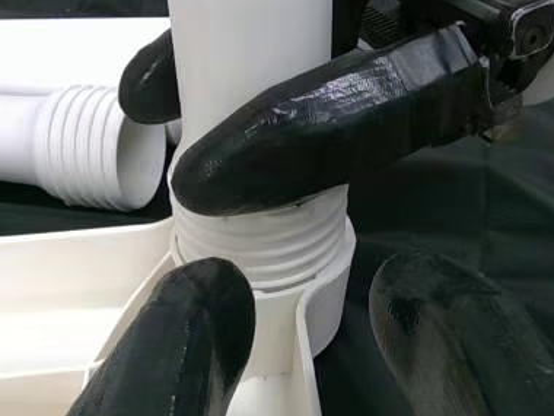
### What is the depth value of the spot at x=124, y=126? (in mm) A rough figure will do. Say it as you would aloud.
Two hundred nineteen millimetres.

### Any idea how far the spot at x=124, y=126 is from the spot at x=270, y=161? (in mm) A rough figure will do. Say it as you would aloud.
One hundred fifteen millimetres.

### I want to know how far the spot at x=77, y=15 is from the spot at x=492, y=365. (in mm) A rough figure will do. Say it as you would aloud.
Three hundred eighty-eight millimetres.

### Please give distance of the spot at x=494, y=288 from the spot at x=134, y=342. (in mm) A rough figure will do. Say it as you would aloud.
Forty-seven millimetres.

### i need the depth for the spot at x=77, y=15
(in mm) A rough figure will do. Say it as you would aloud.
Three hundred ninety millimetres.

